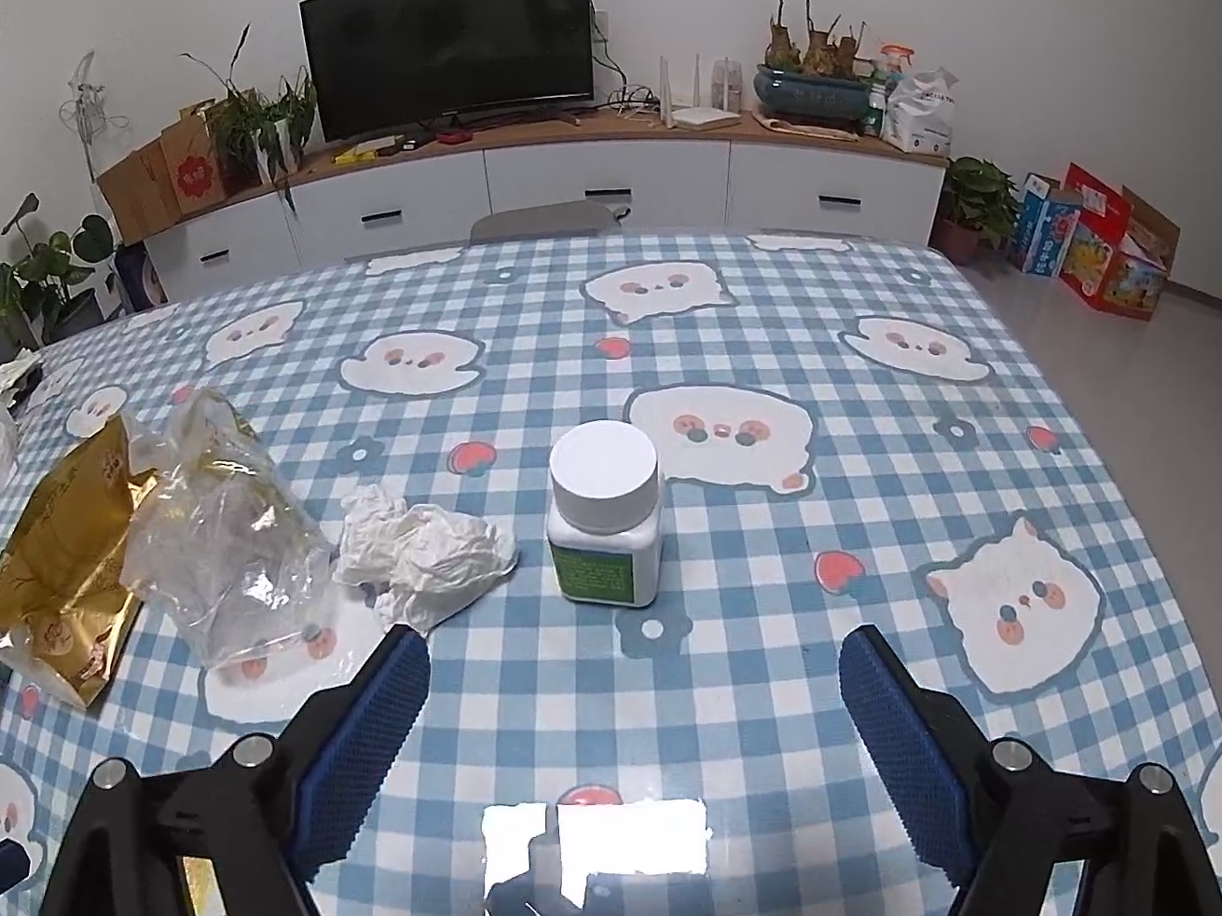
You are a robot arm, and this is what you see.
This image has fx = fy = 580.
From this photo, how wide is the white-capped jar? around 4.0cm
